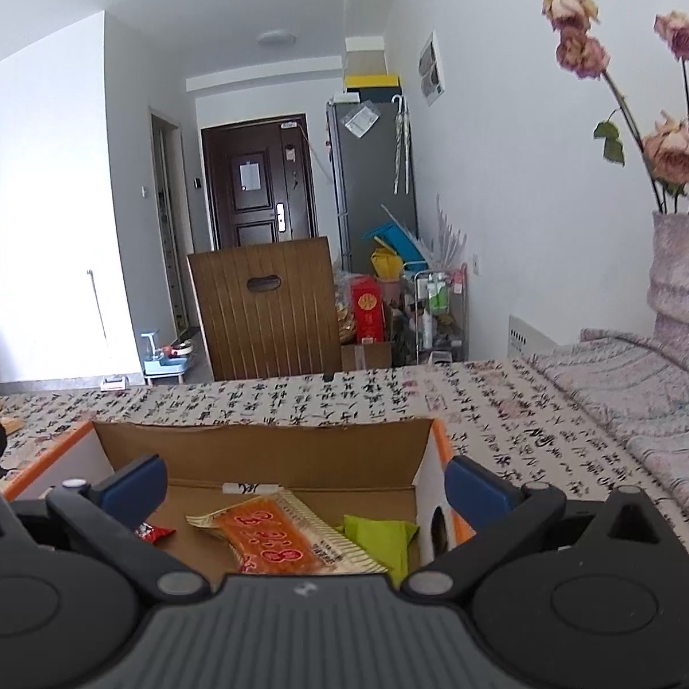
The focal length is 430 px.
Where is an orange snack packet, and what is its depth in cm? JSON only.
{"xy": [272, 532], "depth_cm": 26.7}
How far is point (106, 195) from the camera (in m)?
2.35
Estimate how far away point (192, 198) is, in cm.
389.0
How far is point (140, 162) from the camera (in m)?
2.78
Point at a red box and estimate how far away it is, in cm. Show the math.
Pixel: (364, 289)
Edges: (364, 276), (371, 342)
Apparent span = sqrt((371 - 364)^2 + (342 - 276)^2) = 66 px
Real span ≈ 30.3 cm
Depth = focal length * real span / apparent span = 430 * 30.3 / 66 = 197.4 cm
